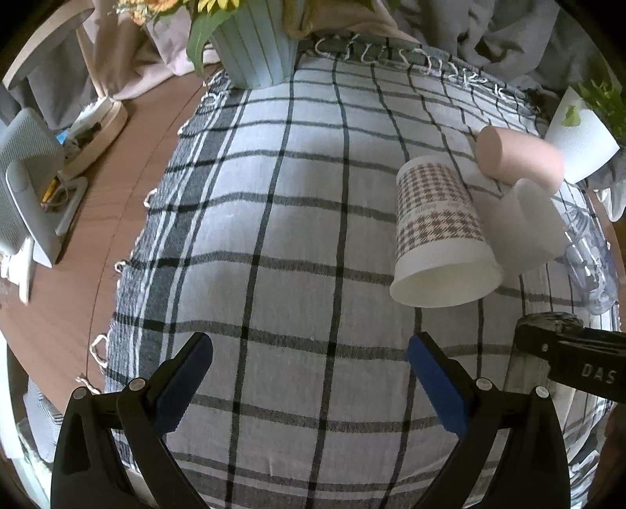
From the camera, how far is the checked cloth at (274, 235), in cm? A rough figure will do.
18 centimeters
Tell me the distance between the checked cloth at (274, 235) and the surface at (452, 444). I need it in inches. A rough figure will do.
9 inches
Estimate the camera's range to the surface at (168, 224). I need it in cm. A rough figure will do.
18 centimeters
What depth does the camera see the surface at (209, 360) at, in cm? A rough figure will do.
10 centimeters
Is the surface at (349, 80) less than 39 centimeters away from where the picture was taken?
yep
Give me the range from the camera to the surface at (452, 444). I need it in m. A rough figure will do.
0.12 meters
